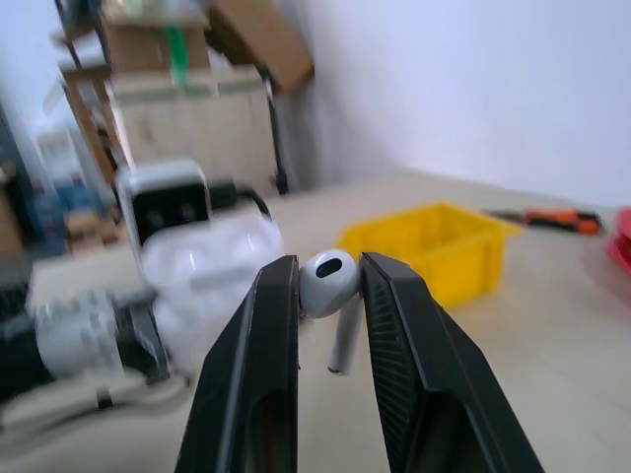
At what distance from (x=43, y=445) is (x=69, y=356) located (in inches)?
4.63

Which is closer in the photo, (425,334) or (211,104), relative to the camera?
(425,334)

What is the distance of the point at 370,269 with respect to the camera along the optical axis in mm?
89

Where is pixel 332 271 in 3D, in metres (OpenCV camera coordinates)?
(0.006, 0.009, 0.094)

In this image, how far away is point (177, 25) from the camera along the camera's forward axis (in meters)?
0.898

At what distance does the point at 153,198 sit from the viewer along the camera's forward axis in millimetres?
198

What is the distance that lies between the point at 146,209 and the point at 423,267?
0.266 m

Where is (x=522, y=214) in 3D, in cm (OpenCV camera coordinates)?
(35.7, -3.3, 64.7)

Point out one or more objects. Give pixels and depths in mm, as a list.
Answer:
- earbuds (327, 279): 93 mm

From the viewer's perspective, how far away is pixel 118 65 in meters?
0.869

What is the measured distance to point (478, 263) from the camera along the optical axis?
1.365 ft

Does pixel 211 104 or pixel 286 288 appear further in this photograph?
pixel 211 104

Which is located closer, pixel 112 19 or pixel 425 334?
pixel 425 334

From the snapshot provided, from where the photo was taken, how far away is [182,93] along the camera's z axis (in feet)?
3.101

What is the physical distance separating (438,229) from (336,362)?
45.4 centimetres

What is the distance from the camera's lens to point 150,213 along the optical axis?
202 millimetres

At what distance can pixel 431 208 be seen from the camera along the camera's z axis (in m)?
0.517

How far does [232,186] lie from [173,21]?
0.818m
